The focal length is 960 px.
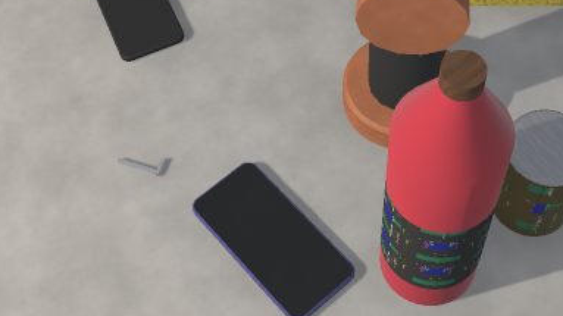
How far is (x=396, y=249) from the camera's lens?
0.798 metres

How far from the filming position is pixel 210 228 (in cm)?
90.4

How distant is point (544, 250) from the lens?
88.4cm

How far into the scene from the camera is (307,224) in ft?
2.955

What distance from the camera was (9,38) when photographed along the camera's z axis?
1033mm

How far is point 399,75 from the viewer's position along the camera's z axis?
87.0 cm

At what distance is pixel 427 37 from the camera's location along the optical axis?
79.0 centimetres

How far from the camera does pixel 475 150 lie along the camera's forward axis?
2.124 feet

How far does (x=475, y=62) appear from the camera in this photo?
24.25 inches
